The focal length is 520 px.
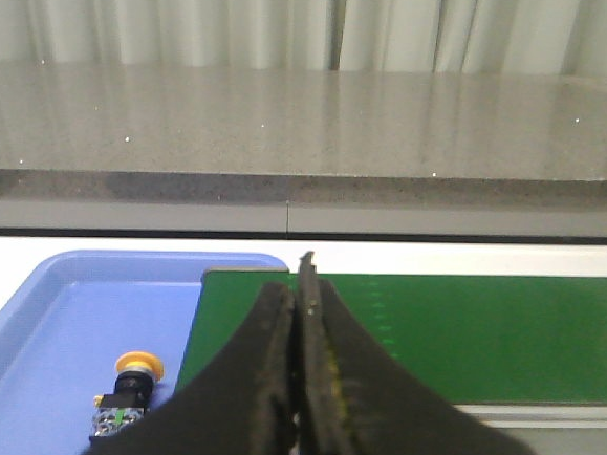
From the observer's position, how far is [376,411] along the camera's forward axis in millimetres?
64

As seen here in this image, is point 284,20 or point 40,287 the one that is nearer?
point 40,287

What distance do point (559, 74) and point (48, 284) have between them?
3.416 feet

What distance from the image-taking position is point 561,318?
1.418 ft

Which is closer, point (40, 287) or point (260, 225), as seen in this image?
point (40, 287)

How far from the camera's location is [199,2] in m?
1.006

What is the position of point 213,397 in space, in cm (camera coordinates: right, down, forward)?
(-1.2, 2.2, 6.8)

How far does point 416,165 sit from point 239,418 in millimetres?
605

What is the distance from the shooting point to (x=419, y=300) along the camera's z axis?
44.8 centimetres

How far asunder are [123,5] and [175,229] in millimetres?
605

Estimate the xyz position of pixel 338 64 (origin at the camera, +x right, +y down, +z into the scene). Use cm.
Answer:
(7.3, -34.2, 107.0)

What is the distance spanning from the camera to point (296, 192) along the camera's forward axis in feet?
2.045

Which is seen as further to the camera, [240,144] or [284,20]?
[284,20]

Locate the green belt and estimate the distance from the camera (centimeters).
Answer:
(461, 323), 42.4 centimeters

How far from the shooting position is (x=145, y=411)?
1.301 feet

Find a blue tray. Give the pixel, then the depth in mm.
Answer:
(52, 312), 519 mm

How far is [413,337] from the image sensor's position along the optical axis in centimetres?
40.8

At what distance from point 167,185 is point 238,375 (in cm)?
56.7

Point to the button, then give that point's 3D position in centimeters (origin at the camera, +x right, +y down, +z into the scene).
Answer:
(127,389), at (-13.4, 12.2, 40.1)

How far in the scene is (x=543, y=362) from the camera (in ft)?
1.275
